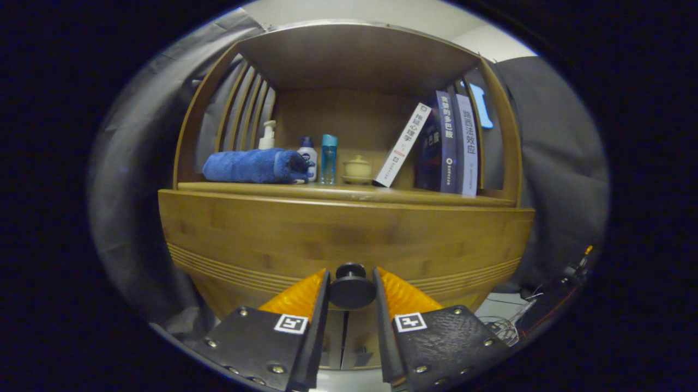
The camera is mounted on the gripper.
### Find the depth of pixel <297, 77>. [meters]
0.385m

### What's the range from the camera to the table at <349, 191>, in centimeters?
17.1cm

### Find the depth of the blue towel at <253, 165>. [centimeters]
22.3cm

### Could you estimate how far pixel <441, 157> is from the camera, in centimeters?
31.8cm

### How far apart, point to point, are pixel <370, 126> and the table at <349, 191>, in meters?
0.429m

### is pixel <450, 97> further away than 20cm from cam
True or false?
true

